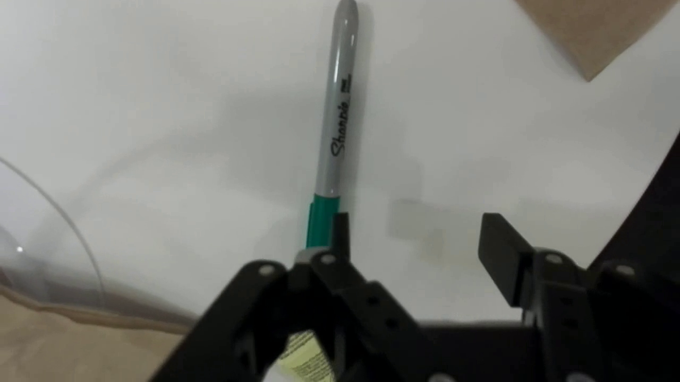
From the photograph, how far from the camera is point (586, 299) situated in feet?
0.317

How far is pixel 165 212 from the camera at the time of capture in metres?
0.191

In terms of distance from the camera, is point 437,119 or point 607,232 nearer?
point 437,119

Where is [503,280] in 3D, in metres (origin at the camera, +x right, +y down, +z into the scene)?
(0.059, 0.032, 0.143)

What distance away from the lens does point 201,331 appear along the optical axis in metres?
0.091

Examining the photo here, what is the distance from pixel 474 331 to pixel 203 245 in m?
0.146

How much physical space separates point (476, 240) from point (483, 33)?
0.335 feet

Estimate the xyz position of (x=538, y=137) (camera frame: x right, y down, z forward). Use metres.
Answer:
(0.096, -0.027, 0.191)

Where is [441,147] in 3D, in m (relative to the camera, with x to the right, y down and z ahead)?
(0.048, -0.022, 0.189)

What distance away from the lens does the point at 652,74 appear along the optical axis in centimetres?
18.4

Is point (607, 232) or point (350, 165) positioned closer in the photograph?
point (350, 165)

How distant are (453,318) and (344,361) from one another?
0.447 feet

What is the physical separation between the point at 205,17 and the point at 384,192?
0.369 feet

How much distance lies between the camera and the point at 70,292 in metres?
0.198

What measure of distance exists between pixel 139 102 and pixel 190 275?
89 millimetres

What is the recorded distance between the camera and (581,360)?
2.91 inches

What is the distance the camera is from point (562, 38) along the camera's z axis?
176mm

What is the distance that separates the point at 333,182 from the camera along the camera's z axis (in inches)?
7.31

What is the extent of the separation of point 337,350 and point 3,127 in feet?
0.590

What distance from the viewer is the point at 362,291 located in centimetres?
10.0
